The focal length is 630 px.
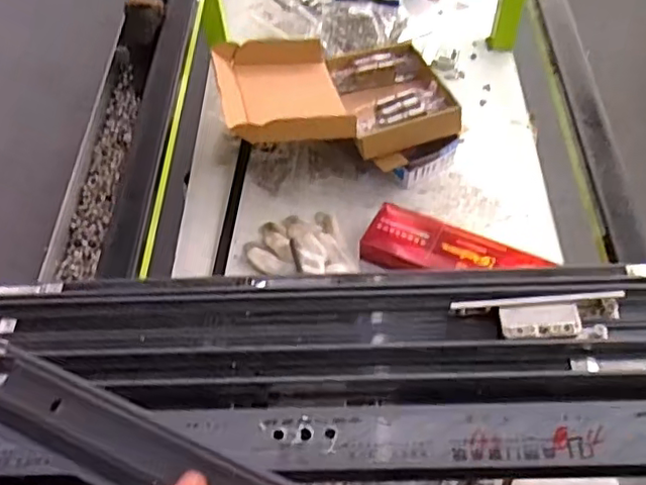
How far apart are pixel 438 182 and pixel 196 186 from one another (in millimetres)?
404

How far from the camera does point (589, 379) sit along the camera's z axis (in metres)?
0.555

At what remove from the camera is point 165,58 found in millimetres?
871

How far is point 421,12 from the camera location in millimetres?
1285

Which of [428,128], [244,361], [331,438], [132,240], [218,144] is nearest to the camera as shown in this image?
[331,438]

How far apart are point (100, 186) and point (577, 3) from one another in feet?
6.097

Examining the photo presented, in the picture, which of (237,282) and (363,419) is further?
(237,282)

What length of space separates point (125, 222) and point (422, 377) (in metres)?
0.381

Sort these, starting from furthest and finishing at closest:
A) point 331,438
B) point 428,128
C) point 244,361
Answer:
point 428,128 → point 244,361 → point 331,438

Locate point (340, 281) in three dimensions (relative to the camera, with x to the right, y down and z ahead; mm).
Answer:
(18, 39, 624)

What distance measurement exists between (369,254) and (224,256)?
22.5cm

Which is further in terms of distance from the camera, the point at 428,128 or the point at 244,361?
the point at 428,128

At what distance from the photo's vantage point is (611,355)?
564mm

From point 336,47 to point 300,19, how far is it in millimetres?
139

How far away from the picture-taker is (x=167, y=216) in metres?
0.999

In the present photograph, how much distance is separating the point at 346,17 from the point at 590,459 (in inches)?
36.74

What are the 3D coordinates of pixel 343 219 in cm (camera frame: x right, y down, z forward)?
(3.3, -3.6, 100.1)

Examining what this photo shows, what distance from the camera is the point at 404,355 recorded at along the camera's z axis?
576 mm

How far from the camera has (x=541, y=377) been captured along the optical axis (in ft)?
1.841

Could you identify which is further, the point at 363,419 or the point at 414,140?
the point at 414,140

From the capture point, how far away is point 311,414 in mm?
532

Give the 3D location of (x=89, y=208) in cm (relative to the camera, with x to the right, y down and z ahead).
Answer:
(-32.1, -4.6, 86.1)

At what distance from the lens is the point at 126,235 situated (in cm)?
71.1
